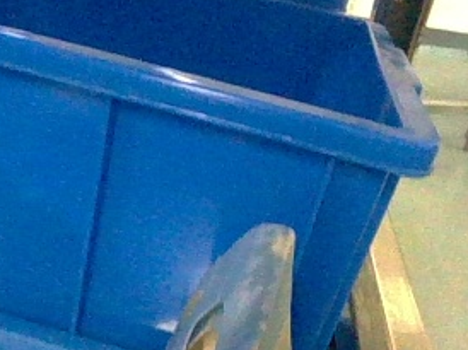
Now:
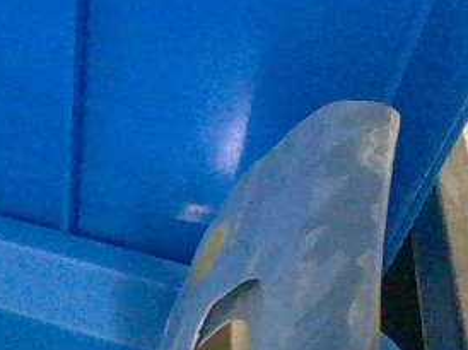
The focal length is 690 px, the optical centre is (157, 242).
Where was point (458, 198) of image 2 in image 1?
[370, 328]
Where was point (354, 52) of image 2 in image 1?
[282, 209]
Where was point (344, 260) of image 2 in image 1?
[262, 288]
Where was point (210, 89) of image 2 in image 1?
[186, 230]
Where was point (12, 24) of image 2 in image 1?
[53, 180]
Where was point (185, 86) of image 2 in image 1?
[169, 227]
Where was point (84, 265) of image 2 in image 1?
out of view
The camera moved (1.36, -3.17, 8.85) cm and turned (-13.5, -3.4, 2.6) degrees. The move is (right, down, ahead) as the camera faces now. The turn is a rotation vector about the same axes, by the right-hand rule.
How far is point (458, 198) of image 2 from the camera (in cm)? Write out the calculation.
In image 1: (370, 328)
Lens distortion: small
Corrected for the turn = (370, 328) rotated by (13.5, 3.4, -2.6) degrees = (416, 154)
Disparity in y = 154 − 198 = -44 px
Pixels from centre = 154 − 242 = -88 px
Depth = (focal length × move down − pixels from centre × move ahead) / disparity = (690 × (-3.17) − (-88) × 8.85) / (-44) = (-2187.3 − (-778.8)) / (-44) = -1408.5 / (-44) = 32.0 cm
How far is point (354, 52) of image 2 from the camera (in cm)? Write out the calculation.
In image 1: (282, 209)
Lens distortion: small
Corrected for the turn = (282, 209) rotated by (13.5, 3.4, -2.6) degrees = (326, 32)
Disparity in x = 326 − 354 = -28 px
Pixels from centre = 326 − 157 = 169 px
Depth = (focal length × move right − pixels from centre × move ahead) / disparity = (690 × 1.36 − 169 × 8.85) / (-28) = (938.4 − 1495.65) / (-28) = -557.25 / (-28) = 19.9 cm
